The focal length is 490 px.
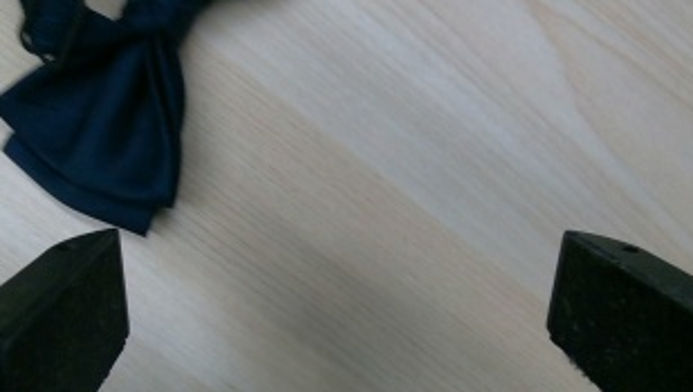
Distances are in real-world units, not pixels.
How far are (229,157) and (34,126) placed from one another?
0.05m

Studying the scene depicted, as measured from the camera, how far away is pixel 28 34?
113mm

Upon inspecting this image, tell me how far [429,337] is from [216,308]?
2.55 inches

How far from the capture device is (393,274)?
0.15 m

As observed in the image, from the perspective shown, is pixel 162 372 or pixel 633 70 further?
pixel 633 70

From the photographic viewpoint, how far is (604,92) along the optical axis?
0.16 meters

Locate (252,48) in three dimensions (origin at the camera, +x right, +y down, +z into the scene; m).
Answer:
(-0.027, -0.043, 0.141)

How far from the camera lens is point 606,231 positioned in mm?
158

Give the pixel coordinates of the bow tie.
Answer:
(115,97)

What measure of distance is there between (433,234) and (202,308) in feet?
0.24

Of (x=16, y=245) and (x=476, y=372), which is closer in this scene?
(x=16, y=245)

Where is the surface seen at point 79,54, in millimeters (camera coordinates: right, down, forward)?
(-67, -36, 118)

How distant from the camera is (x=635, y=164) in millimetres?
159

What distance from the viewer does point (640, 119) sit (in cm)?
15.9

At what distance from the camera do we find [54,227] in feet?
0.43

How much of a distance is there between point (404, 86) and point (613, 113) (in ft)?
0.21

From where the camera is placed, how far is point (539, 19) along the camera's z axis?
0.505 feet

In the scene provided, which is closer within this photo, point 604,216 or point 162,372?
point 162,372
